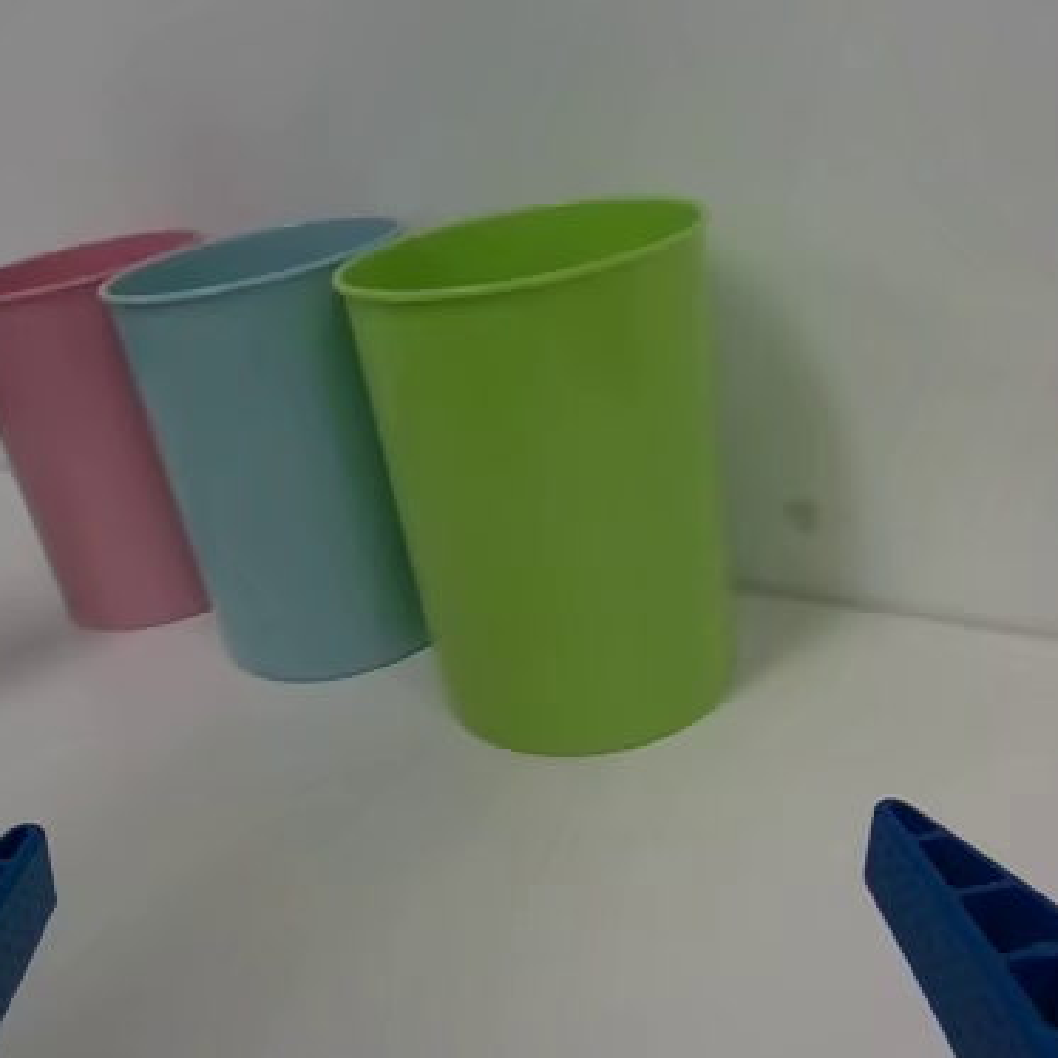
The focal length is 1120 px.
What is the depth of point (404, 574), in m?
0.608
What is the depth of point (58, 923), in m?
0.474
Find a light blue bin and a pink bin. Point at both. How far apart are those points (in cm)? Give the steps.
Light blue bin: pixel (253, 392), depth: about 54.0 cm
Pink bin: pixel (46, 355), depth: about 64.1 cm
Offset in the image plane: about 14.2 cm
Depth offset = 64.1 - 54.0 = 10.1 cm
Straight-line distance = sqrt(offset in the image plane^2 + depth offset^2) = sqrt(14.2^2 + 10.1^2) = 17.4 cm
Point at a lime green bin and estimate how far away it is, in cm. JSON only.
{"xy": [548, 429], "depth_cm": 44.2}
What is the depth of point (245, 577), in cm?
60.2
